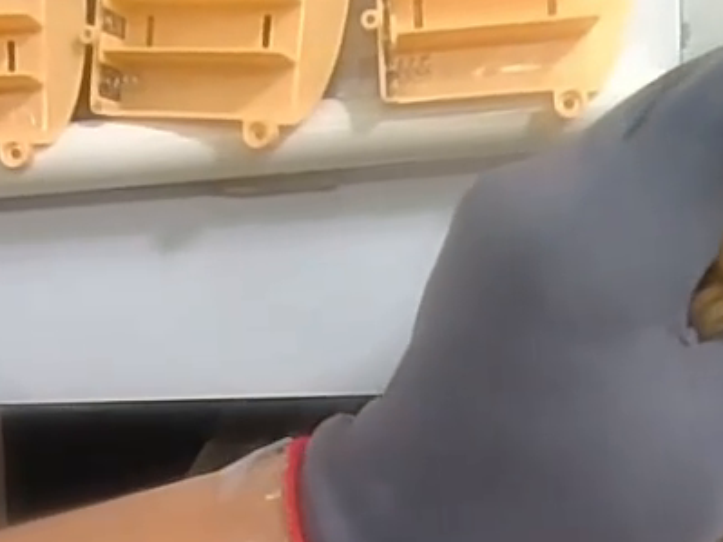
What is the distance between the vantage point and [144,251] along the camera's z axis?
31.2 cm

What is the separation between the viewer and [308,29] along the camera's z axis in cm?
28.3

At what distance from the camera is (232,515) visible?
0.215 meters

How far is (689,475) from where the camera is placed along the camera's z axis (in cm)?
17.6

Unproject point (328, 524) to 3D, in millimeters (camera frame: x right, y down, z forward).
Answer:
(-8, 52, 204)

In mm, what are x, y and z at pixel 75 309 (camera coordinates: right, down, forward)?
(-92, 12, 311)

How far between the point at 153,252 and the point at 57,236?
0.030 metres

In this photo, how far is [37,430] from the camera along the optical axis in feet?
1.592

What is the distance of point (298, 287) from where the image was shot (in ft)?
1.053

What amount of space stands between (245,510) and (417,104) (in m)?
0.128

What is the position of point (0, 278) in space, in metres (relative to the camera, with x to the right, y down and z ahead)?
(-0.115, 0.002, 0.308)

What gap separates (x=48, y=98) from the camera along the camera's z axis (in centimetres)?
28.6

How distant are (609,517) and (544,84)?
14.5 cm

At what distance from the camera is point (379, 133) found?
29.2 cm

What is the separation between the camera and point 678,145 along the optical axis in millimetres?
176
